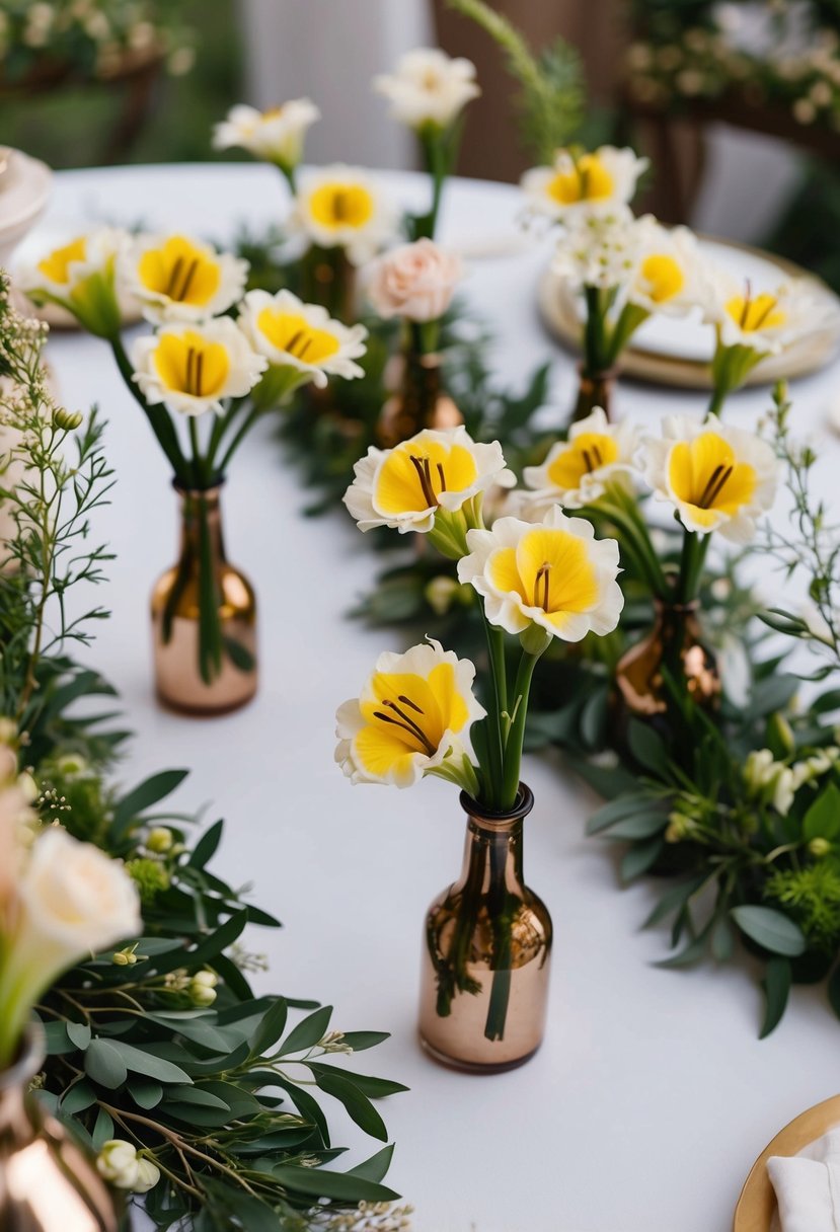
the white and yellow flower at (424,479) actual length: 6.8 cm
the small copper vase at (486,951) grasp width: 5.5 cm
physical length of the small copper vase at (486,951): 12.7 cm
